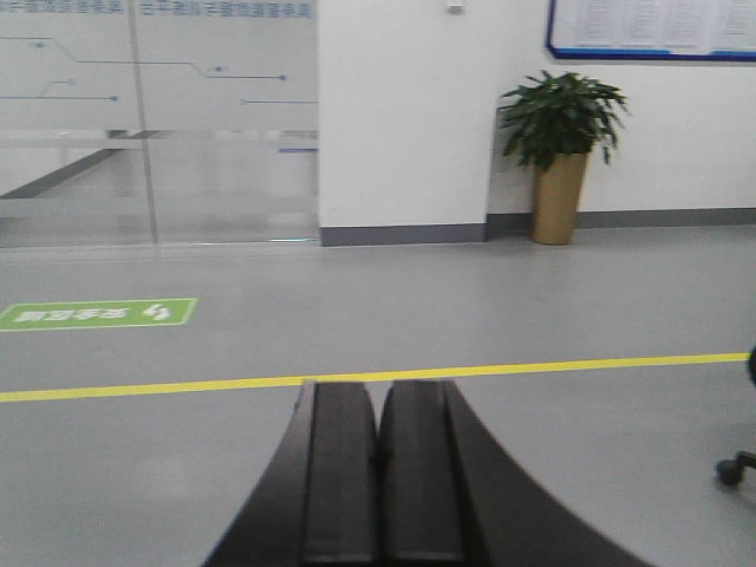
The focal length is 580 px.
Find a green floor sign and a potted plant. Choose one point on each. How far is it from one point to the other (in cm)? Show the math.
Green floor sign: at (132, 312), depth ~ 237.1 cm
Potted plant: at (562, 115), depth ~ 300.6 cm
Gap in the image plane ~ 216.0 cm
Depth gap = 300.6 - 237.1 = 63.5 cm
Total distance = sqrt(gap in the image plane**2 + depth gap**2) = sqrt(216.0**2 + 63.5**2) = 225.1 cm
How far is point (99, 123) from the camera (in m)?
2.94
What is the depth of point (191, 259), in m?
2.97
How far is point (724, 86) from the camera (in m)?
3.47
